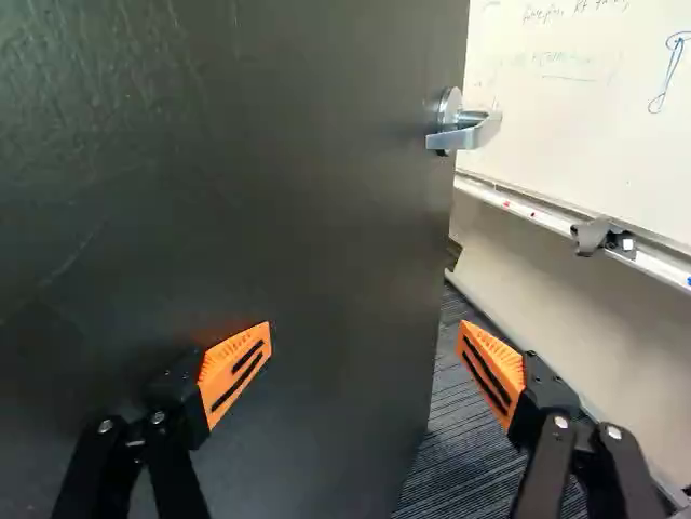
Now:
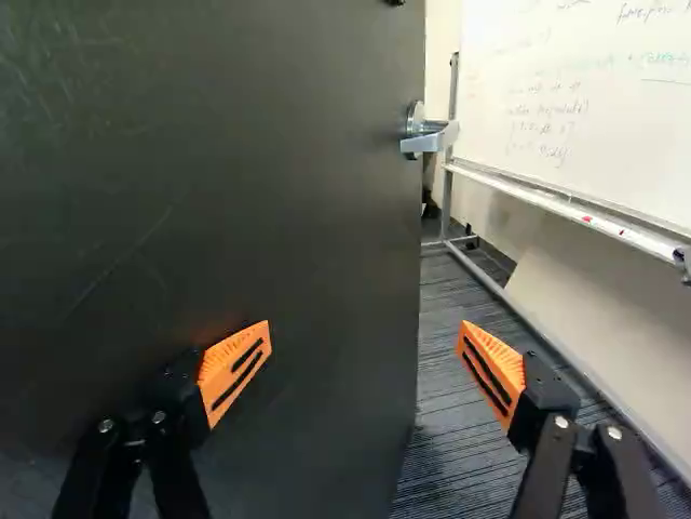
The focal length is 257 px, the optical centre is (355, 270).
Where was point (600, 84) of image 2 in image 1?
[511, 82]
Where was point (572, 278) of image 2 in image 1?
[504, 258]
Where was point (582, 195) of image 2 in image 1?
[501, 182]
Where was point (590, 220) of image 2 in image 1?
[509, 204]
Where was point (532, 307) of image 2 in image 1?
[476, 287]
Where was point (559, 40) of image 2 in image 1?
[478, 40]
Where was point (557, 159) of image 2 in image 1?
[482, 151]
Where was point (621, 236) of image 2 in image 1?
[532, 217]
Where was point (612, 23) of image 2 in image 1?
[518, 24]
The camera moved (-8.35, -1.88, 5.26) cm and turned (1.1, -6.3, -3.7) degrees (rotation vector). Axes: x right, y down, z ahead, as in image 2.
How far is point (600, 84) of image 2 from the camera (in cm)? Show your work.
Match in image 1: (511, 82)
Lens distortion: too large to triangulate
Estimated depth: about 73.0 cm
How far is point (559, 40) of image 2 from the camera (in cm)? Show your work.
Match in image 1: (478, 40)
Lens distortion: too large to triangulate
Estimated depth: about 82.6 cm
